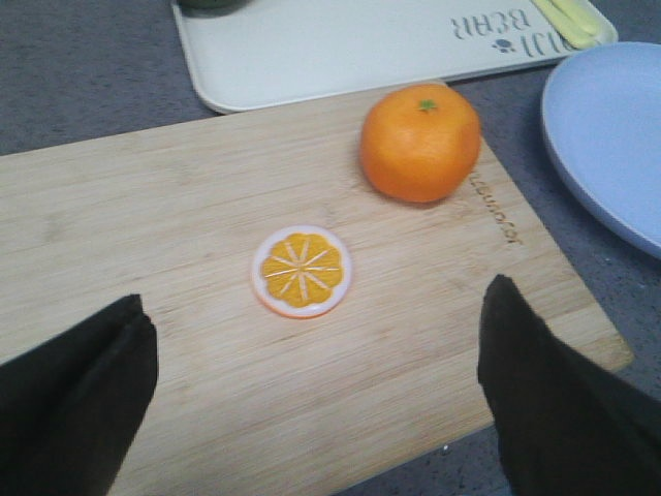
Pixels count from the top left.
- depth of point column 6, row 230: 11.0 in
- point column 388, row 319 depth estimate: 10.9 in
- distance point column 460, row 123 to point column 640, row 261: 6.2 in
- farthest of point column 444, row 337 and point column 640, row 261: point column 640, row 261
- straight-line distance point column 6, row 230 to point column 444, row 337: 9.7 in
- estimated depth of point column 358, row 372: 10.2 in
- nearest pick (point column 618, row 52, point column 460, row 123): point column 460, row 123
